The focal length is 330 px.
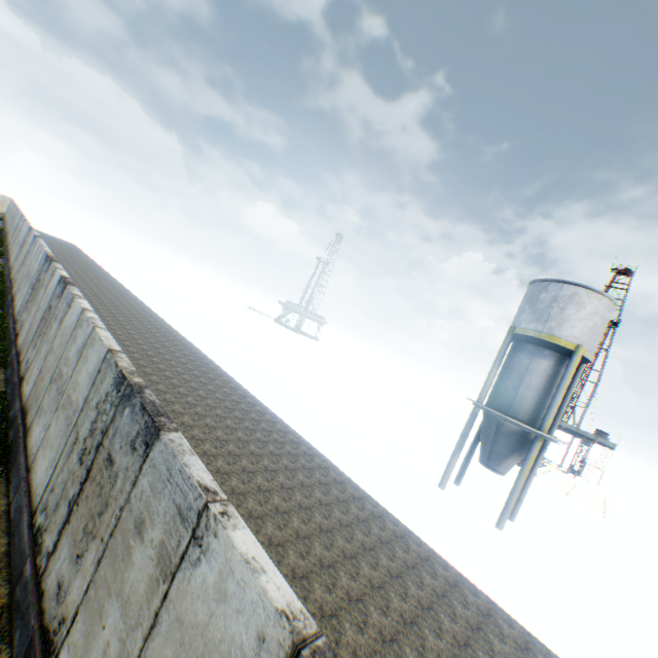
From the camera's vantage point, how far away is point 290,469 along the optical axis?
12.6 m

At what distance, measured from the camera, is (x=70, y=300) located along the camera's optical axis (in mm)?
7797

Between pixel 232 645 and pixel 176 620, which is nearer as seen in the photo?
pixel 232 645

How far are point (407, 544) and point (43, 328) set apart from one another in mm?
12786

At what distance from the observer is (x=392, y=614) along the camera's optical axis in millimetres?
7742

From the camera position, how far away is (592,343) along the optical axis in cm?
1647

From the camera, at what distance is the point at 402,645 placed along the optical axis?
23.0 feet

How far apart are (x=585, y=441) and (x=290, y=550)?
59161 mm

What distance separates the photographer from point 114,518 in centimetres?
358

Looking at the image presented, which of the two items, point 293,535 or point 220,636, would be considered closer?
point 220,636

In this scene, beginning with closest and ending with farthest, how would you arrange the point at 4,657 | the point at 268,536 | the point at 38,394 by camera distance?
the point at 4,657 → the point at 38,394 → the point at 268,536

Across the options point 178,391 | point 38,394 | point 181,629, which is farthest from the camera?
point 178,391

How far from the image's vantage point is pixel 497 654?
7957 millimetres

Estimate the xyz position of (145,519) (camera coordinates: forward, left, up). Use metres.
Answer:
(3.20, 1.79, -1.86)

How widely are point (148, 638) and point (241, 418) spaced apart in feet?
42.7

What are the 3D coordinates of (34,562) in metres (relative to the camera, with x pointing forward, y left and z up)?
(4.62, 4.13, -3.28)

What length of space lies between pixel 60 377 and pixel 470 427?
18.1 meters

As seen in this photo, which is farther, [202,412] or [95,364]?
[202,412]

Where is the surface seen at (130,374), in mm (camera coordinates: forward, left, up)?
(4562, 2759, -634)

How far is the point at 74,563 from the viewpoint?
12.7 feet

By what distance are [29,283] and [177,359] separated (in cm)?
836

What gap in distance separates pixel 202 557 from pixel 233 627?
1.82 ft

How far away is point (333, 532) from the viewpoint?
9.89 metres
